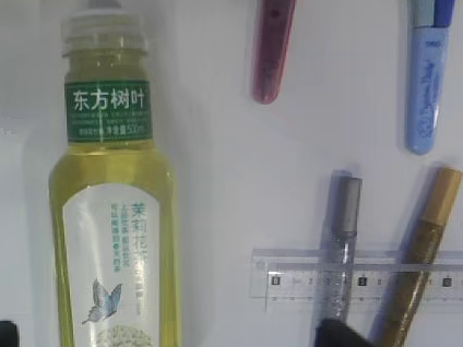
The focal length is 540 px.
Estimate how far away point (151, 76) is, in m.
0.287
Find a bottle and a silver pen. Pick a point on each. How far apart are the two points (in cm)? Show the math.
Bottle: at (110, 184), depth ≈ 23.7 cm
Silver pen: at (336, 279), depth ≈ 30.9 cm
Offset in the image plane ≈ 13.4 cm
Depth offset = 30.9 - 23.7 = 7.2 cm
Straight-line distance = √(offset in the image plane² + depth offset²) = √(13.4² + 7.2²) = 15.2 cm
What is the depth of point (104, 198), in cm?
23.7
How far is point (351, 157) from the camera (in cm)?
30.5
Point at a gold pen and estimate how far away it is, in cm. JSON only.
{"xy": [424, 243], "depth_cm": 30.9}
